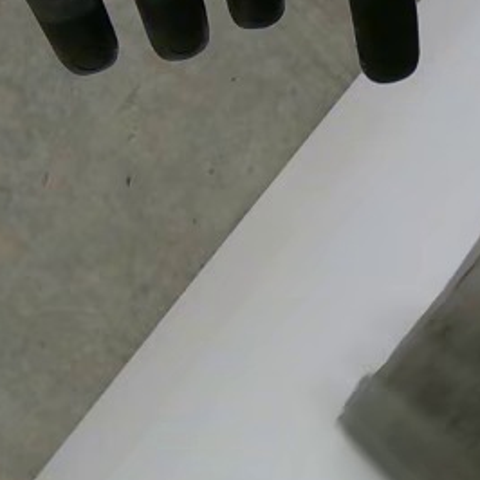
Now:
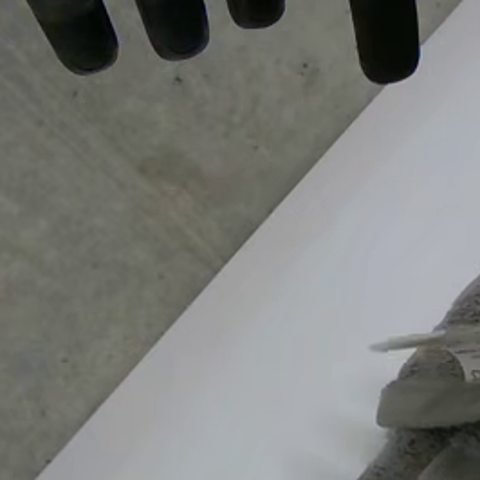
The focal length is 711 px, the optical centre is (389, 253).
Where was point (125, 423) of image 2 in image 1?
[276, 222]
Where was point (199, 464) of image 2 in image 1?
[365, 237]
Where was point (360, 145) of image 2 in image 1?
out of view
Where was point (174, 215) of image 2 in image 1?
[304, 30]
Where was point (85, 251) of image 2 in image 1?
[223, 65]
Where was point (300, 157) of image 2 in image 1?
out of view
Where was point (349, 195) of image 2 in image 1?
out of view
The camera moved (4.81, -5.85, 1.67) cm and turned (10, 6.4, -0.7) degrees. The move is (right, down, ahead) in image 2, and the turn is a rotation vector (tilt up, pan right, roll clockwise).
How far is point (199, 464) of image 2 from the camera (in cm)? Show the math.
Match in image 1: (365, 237)
Lens distortion: small
With the camera's turn undone = (365, 237) rotated by (-10, -6.4, 0.7) degrees = (283, 362)
Shift in y = 362 - 464 = -102 px
Pixels from centre = 362 - 253 = 109 px
Depth = (focal length * move down - pixels from centre * move ahead) / shift = (711 * (-5.85) - 109 * 1.67) / (-102) = (-4159.35 - 182.03) / (-102) = -4341.38 / (-102) = 42.6 cm
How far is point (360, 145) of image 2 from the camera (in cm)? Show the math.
Match in image 1: out of view, so can't triangulate
Depth ~ 68.3 cm
